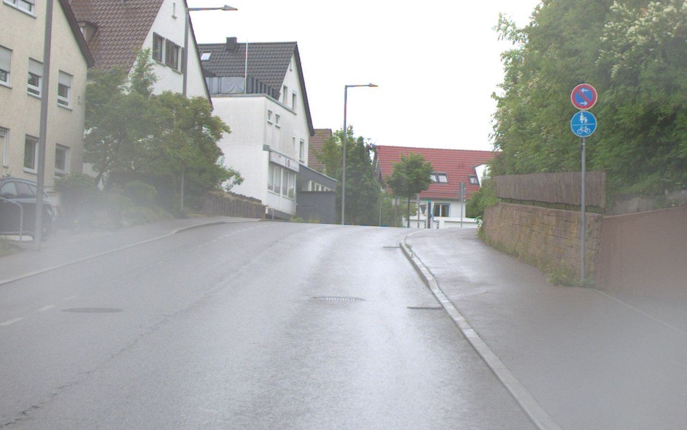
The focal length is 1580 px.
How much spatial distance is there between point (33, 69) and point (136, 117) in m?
5.22

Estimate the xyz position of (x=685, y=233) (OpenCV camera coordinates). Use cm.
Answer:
(539, 30, 2487)

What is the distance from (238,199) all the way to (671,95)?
150ft

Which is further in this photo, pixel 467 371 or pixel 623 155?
pixel 623 155

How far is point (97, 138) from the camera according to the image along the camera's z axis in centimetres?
5855

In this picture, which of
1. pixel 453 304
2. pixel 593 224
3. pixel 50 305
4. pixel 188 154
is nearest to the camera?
pixel 50 305

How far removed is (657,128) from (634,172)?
226cm

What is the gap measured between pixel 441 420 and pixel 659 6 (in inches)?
618

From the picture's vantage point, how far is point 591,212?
2741 centimetres

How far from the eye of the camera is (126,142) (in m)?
58.0

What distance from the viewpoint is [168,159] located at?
56584 millimetres

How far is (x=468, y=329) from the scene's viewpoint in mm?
17929

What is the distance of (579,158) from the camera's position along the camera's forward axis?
31.4 meters

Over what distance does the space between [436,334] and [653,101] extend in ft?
28.4

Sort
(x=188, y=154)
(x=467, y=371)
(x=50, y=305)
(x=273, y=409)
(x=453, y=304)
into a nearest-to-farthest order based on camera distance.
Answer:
(x=273, y=409), (x=467, y=371), (x=50, y=305), (x=453, y=304), (x=188, y=154)

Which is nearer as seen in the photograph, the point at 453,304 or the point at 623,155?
the point at 453,304

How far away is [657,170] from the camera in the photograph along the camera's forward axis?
25.9 m

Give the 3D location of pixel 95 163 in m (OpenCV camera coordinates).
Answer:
(-9.14, -1.89, 58.53)

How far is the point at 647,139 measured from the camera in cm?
2581

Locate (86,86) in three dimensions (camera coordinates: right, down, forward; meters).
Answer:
(-9.35, -4.63, 57.76)

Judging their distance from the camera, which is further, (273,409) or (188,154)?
(188,154)

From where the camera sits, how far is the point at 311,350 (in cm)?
1535

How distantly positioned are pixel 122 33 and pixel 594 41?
45.3 m
